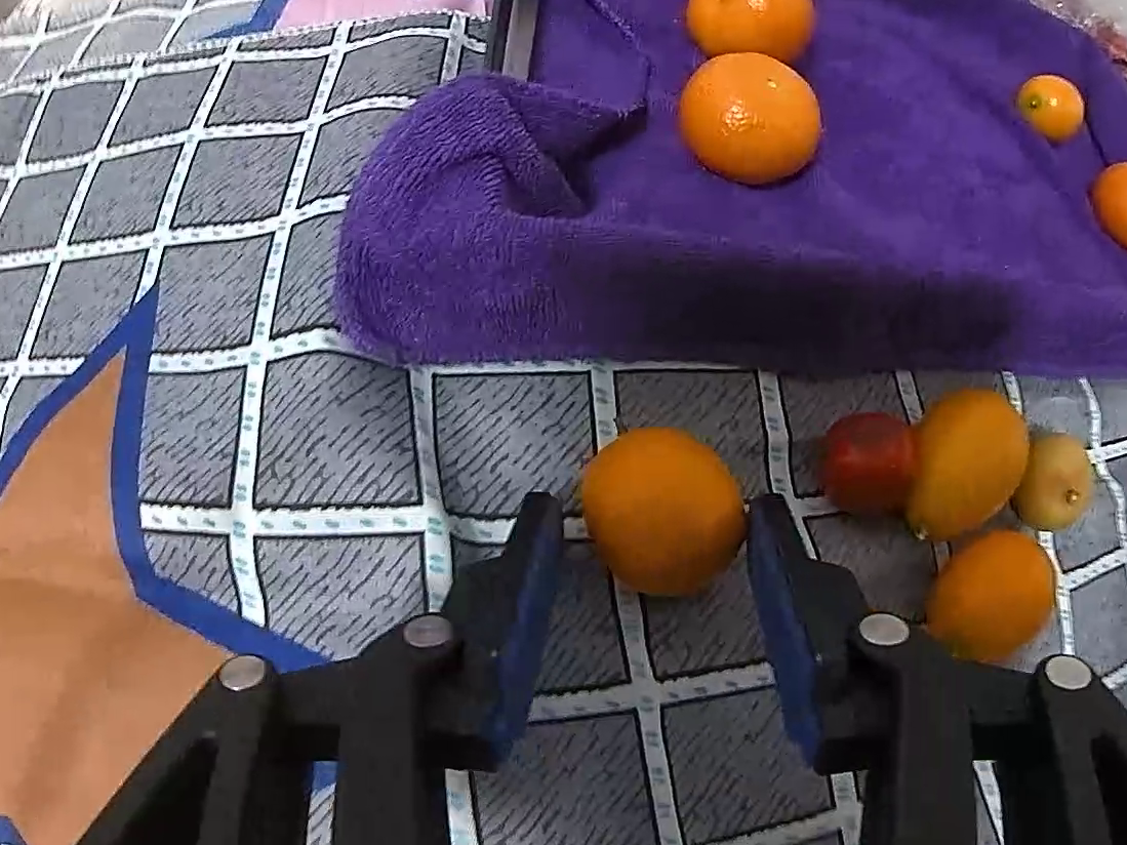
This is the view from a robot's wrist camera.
Ignore everything else; how wide is the large orange?
A. 17 mm B. 10 mm C. 30 mm D. 6 mm
C.

Guess how far the red fruit is from the lens.
A. 235 mm B. 410 mm C. 135 mm
C.

